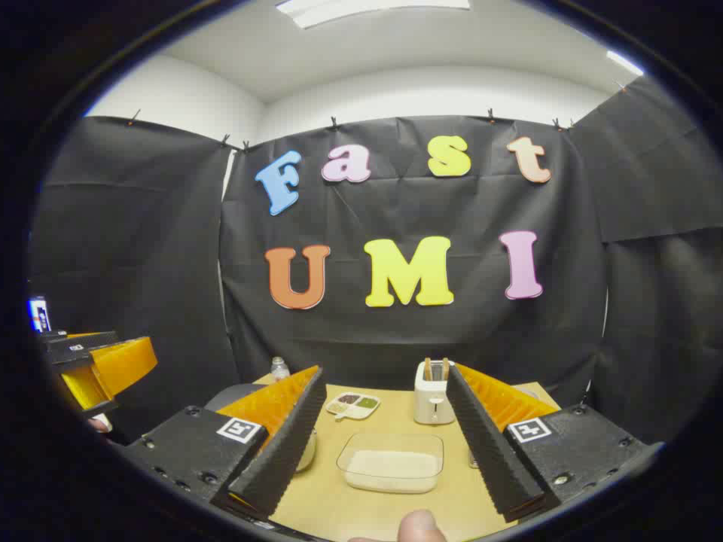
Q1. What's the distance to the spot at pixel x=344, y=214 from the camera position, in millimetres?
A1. 1061 millimeters

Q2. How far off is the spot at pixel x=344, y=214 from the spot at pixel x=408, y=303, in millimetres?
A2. 522 millimeters

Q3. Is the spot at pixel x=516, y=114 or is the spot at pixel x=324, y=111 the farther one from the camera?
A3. the spot at pixel x=324, y=111

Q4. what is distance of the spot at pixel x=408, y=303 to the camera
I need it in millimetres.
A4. 950 millimeters

